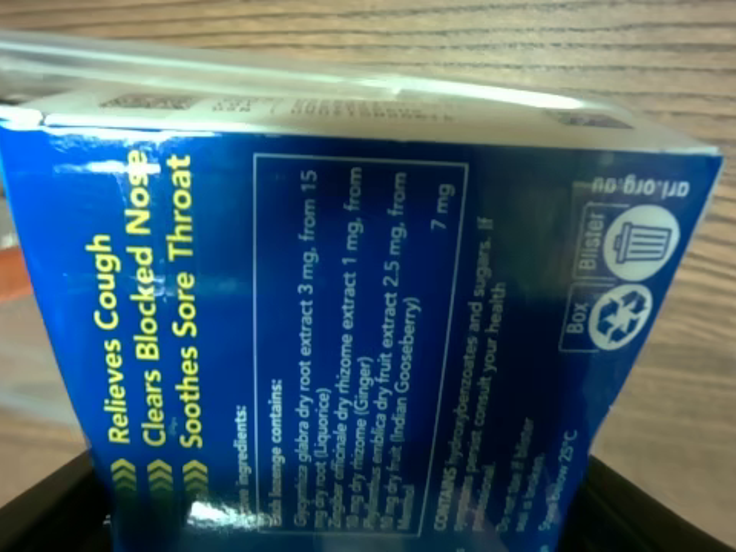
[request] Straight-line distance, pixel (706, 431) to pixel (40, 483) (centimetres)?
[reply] The distance is about 27.1 cm.
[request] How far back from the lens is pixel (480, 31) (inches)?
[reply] 8.8 in from the camera.
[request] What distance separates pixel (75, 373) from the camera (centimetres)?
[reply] Roughly 5.9 cm.
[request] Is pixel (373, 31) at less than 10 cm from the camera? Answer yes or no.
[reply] no
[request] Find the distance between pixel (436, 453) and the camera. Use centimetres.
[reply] Around 6.6 cm.
